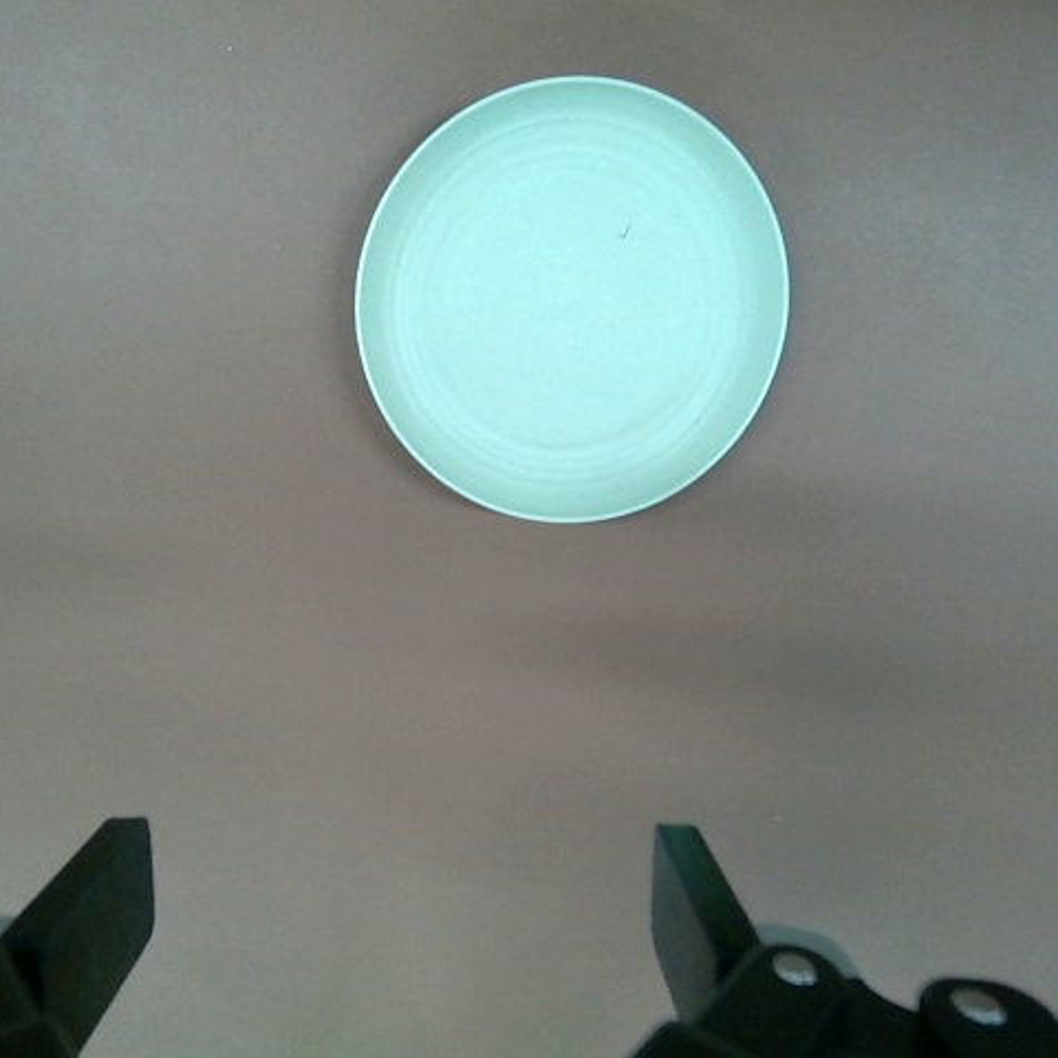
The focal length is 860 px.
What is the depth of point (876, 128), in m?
0.440
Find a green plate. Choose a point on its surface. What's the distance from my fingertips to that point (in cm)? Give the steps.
Where the fingertips would meet: pixel (410, 843), depth ≈ 16.4 cm
Green plate: pixel (571, 298), depth ≈ 46.0 cm
Forward = object depth - fingertip depth = 46.0 - 16.4 = 29.6 cm
Right of the fingertips ≈ 6.8 cm
Down from the fingertips ≈ -18.6 cm
Total distance = √(forward² + right² + down²) = √(29.6² + 6.8² + (-18.6)²) = 35.6 cm
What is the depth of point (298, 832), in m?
0.562
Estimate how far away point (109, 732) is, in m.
0.543
